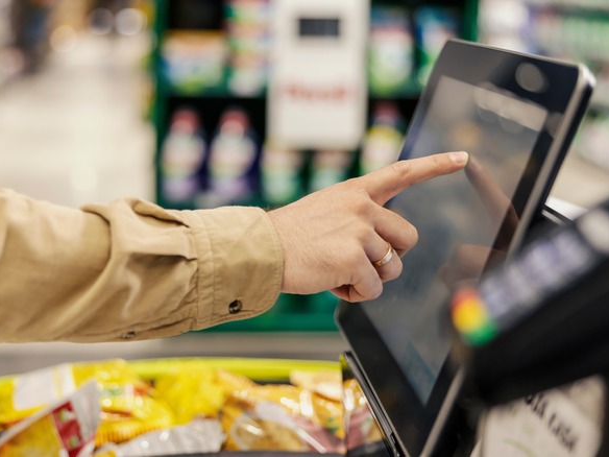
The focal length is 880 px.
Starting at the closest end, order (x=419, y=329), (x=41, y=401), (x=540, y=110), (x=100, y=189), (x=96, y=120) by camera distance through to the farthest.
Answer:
(x=540, y=110)
(x=419, y=329)
(x=41, y=401)
(x=100, y=189)
(x=96, y=120)

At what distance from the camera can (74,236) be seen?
0.90 m

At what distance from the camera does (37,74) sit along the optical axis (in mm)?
15960

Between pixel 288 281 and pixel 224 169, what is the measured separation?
3.07 meters

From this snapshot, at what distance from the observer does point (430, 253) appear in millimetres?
1044

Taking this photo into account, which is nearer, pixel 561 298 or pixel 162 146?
pixel 561 298

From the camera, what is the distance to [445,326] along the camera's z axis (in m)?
0.52

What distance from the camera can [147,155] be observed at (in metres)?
8.59

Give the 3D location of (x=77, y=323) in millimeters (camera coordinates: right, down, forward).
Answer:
(-233, 98, 895)

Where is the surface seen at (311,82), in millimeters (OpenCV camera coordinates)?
(29, -636, 3840)

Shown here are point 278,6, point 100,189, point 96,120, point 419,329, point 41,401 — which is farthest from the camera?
point 96,120

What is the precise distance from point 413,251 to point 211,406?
53 cm

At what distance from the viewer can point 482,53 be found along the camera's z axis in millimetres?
1011

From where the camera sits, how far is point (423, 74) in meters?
4.02

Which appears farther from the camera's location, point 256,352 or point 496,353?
point 256,352

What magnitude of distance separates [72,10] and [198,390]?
25068mm

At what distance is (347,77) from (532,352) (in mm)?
3452

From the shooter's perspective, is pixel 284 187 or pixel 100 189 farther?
pixel 100 189

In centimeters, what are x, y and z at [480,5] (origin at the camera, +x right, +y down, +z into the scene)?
(79, -100, 399)

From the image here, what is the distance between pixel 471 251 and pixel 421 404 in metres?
0.17

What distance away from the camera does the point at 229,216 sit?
95 centimetres

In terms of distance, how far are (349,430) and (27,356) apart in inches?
117

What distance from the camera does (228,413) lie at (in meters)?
1.42
